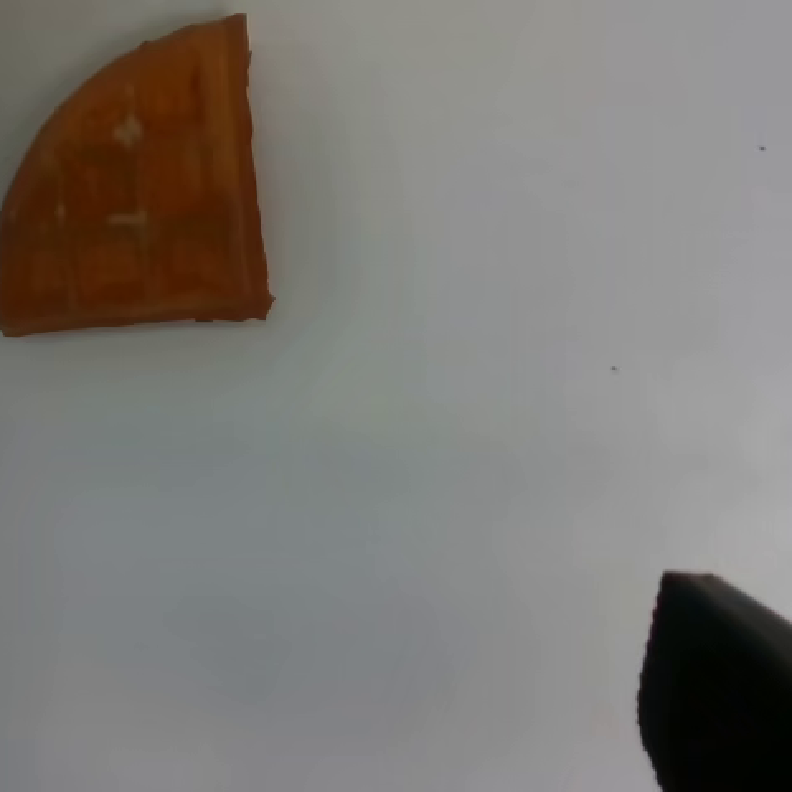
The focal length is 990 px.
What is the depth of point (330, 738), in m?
0.33
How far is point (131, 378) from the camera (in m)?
0.32
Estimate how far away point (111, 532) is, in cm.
33.2
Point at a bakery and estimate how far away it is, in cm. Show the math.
Location: (132, 190)
Edge pixels: (108, 65), (132, 323)
Size in pixels = √((132 − 108)² + (323 − 65)²) = 259 px
Real size ≈ 7.3 cm
Depth = focal length × real size / size in pixels = 990 × 7.3 / 259 = 27.9 cm
